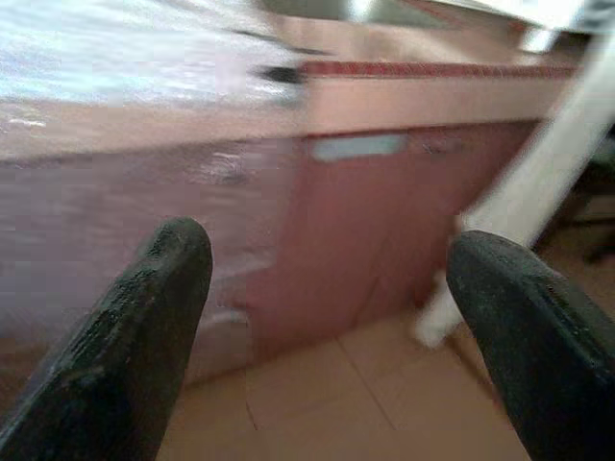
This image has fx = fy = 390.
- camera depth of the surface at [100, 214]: 0.387 m
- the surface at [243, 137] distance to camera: 0.389 m
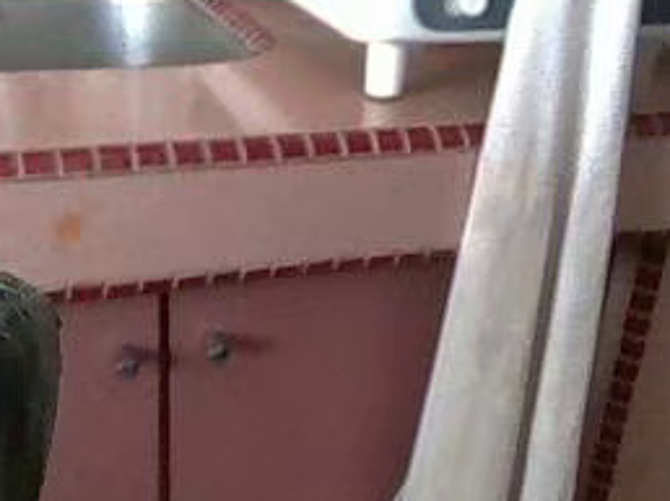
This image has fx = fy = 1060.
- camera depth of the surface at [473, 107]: 0.654 m
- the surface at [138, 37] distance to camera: 0.967 m
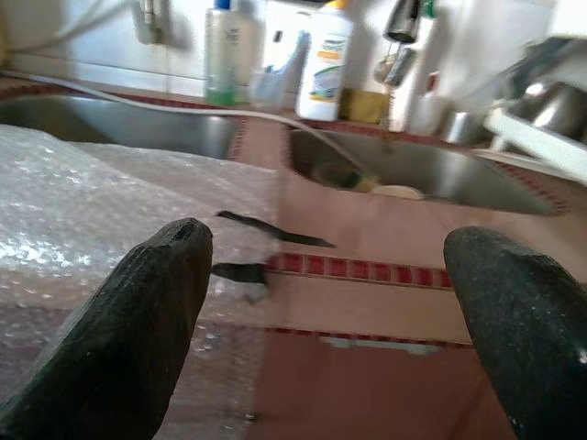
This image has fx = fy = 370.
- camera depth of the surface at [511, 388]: 0.072 m
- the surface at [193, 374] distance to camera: 0.369 m
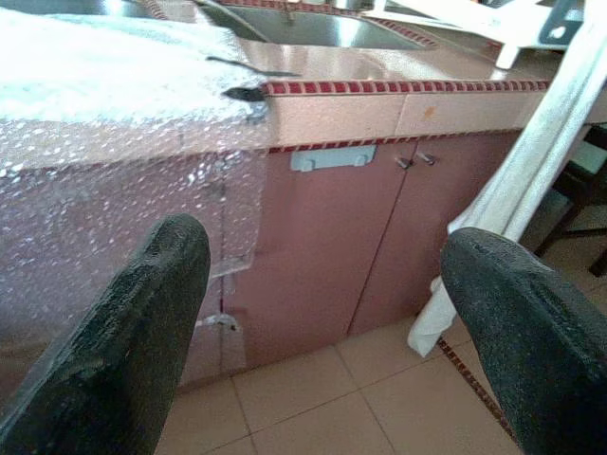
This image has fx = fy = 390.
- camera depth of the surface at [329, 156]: 0.589 m
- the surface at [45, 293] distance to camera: 0.474 m
